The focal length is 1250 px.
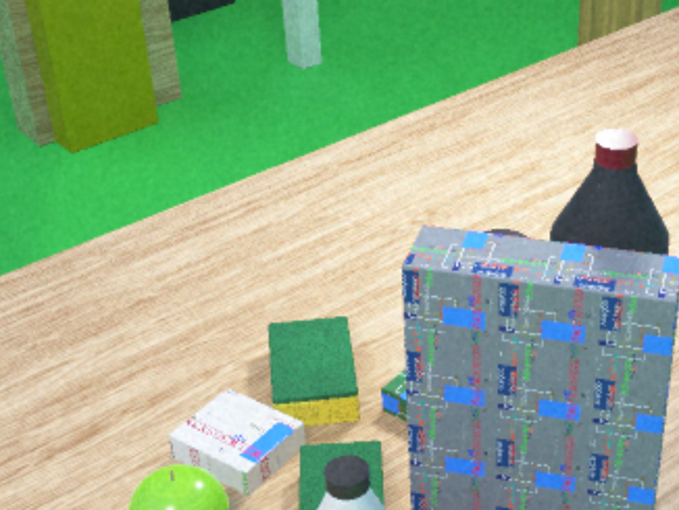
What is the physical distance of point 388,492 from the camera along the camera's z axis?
3.384ft

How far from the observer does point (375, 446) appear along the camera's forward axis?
1035 millimetres

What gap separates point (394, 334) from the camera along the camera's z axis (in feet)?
3.985

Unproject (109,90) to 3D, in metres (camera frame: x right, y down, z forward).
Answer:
(-0.506, -0.363, 2.860)

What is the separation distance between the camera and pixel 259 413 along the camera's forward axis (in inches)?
42.76

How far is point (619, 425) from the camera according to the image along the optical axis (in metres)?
0.859

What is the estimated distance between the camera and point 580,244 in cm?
85.3

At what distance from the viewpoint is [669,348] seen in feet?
2.660

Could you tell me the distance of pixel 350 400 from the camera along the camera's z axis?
3.591ft

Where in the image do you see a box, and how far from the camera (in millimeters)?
[238,440], 1058 millimeters
